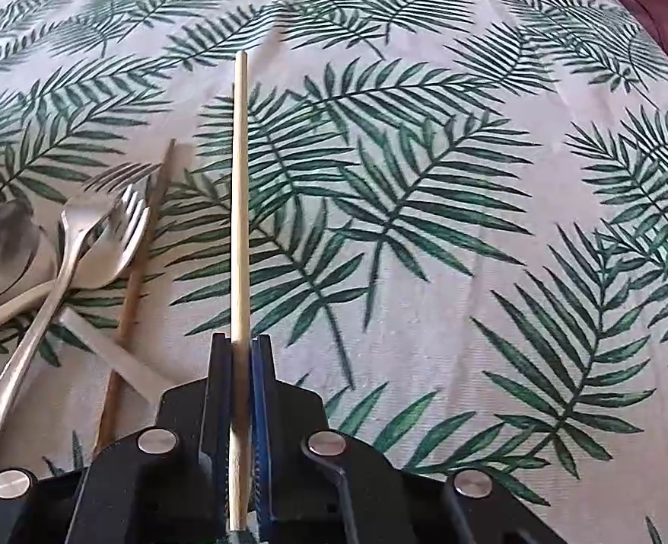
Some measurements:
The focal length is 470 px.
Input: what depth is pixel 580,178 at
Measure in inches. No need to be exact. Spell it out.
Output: eight inches
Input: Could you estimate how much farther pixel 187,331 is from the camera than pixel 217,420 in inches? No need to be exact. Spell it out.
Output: three inches
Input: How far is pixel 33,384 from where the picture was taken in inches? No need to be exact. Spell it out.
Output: six inches
